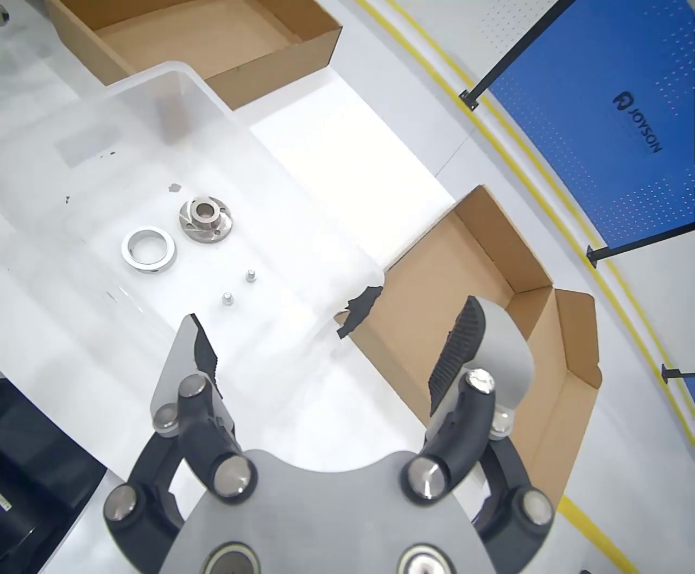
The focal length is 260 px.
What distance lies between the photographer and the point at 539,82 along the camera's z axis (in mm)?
1387

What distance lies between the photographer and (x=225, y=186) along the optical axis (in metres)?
0.33

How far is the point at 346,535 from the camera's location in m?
0.05

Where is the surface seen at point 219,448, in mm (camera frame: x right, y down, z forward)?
(-30, 40, 65)

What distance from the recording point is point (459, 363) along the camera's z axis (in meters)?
0.09

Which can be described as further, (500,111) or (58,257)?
(500,111)

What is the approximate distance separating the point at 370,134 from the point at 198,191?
302 mm

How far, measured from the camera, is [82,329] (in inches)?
9.57

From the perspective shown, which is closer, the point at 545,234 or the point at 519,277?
the point at 519,277

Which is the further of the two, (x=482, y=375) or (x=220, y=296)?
(x=220, y=296)

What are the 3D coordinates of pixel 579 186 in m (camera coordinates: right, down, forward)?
(1.629, -0.699, 1.664)

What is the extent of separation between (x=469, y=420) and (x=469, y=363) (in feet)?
0.06

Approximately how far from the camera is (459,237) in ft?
1.50

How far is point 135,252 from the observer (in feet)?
0.91

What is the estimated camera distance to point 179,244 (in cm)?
29.5

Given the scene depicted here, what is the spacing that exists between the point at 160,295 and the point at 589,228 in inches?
104.48

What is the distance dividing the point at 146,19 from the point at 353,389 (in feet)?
1.96
